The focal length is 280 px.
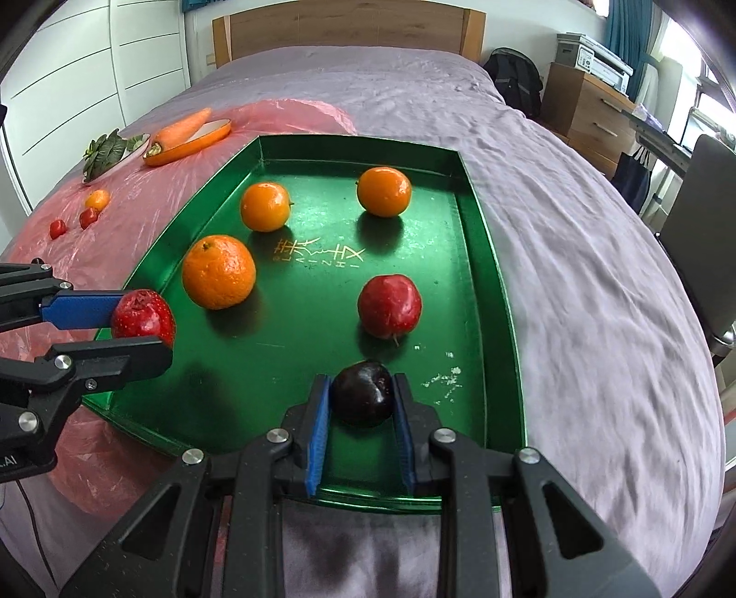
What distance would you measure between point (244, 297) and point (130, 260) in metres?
0.136

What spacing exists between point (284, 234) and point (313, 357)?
103 millimetres

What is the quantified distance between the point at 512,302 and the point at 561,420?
0.081m

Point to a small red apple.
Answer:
(389, 307)

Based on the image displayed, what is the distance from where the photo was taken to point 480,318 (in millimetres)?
160

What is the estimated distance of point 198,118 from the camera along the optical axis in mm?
385

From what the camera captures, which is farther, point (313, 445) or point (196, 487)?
point (313, 445)

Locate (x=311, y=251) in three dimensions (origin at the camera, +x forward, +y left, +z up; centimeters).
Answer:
(19.0, 3.3, 3.9)

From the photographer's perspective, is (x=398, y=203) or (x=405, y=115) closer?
(x=398, y=203)

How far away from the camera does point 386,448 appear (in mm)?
117

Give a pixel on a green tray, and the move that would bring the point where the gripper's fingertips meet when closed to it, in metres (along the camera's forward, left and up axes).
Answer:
(487, 257), offset (0.032, -0.078, 0.068)

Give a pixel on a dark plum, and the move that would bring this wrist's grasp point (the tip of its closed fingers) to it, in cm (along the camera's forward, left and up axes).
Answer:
(363, 399), offset (-2.3, 0.0, 0.1)

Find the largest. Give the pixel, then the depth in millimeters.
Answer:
[219, 272], 136 millimeters

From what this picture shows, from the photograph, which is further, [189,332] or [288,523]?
[189,332]

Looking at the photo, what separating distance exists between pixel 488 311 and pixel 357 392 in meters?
0.091

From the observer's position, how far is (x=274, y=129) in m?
0.337

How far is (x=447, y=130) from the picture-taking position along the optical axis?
14.80 inches

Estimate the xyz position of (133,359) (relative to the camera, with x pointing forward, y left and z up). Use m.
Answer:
(0.081, 0.085, -0.019)

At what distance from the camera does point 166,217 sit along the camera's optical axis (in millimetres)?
212

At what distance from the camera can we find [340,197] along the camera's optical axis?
233 mm

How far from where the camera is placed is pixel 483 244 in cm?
16.9
